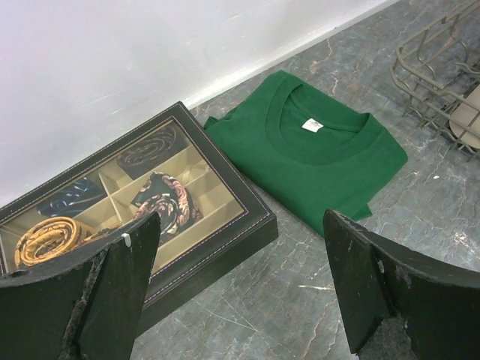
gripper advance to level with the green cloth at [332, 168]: 8.0 inches.
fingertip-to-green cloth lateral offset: Right by 5.1 inches.
